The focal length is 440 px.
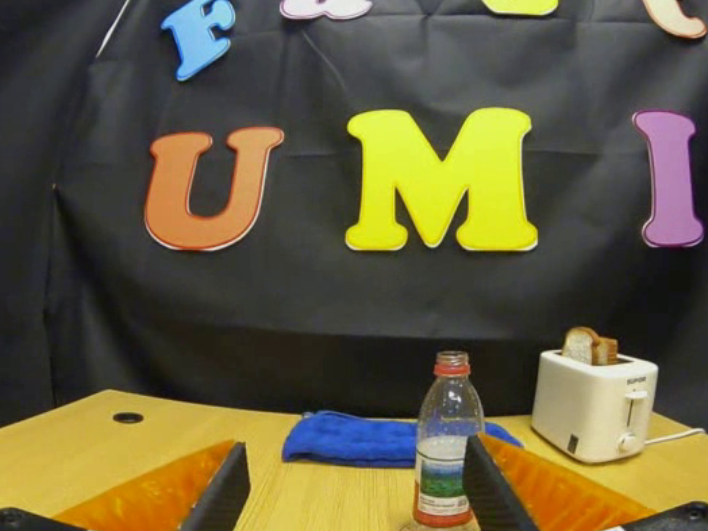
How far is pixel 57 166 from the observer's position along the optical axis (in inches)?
32.20

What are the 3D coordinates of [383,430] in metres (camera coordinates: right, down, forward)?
(0.042, 0.274, 0.589)

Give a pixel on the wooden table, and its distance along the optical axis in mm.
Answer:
[338,530], 348 mm

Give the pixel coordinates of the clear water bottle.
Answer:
(445, 454)

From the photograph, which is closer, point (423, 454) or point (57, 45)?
point (423, 454)

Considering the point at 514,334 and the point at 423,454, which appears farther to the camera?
the point at 514,334

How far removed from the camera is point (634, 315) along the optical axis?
0.625 m

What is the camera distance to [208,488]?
4.13 inches

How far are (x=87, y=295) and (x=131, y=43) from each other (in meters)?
0.743

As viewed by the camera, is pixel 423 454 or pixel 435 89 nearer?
pixel 423 454

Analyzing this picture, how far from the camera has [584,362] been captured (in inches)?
20.57

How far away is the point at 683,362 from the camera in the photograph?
0.598 m

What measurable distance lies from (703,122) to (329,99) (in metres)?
0.754

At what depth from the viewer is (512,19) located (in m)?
0.733

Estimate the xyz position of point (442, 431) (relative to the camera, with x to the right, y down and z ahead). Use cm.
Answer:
(6.8, 14.5, 30.5)

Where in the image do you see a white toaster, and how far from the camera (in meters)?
[593,406], 0.444 meters

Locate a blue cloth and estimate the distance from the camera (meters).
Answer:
[366, 437], 0.565 meters

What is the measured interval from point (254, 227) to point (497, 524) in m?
0.738

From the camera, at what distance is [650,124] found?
2.034 ft

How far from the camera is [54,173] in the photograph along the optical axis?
812 mm

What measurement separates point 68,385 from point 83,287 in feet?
0.847
